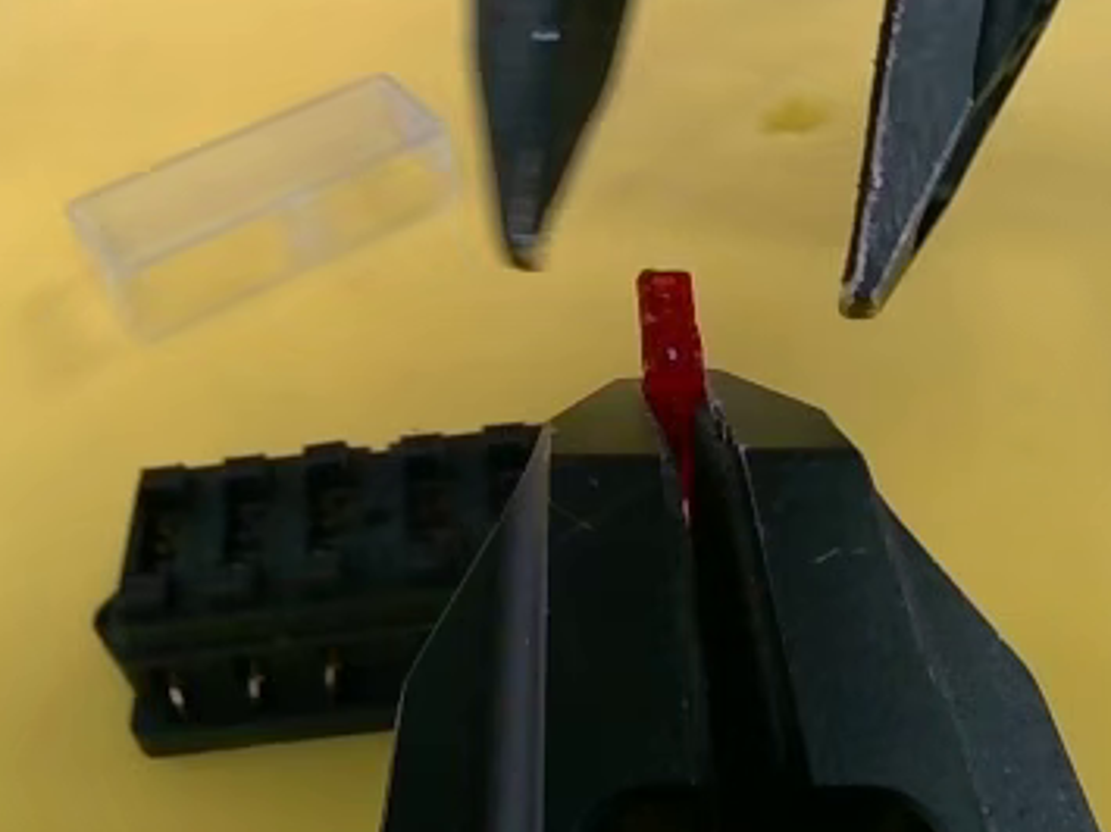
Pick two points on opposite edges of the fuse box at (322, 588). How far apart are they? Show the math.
Actual size ≈ 5.0 cm
Opposite edges: (307, 448), (339, 734)
Apparent size = √((339 − 307)² + (734 − 448)²) = 288 px
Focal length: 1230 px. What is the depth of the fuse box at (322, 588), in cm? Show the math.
Depth = focal length × actual size / apparent size = 1230 × 5.0 / 288 = 21.4 cm
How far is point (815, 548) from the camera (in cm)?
6.9
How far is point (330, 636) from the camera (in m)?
0.201
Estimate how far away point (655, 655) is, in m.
0.063
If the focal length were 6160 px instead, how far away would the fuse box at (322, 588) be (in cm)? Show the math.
Depth = focal length × actual size / apparent size = 6160 × 5.0 / 288 = 106.9 cm
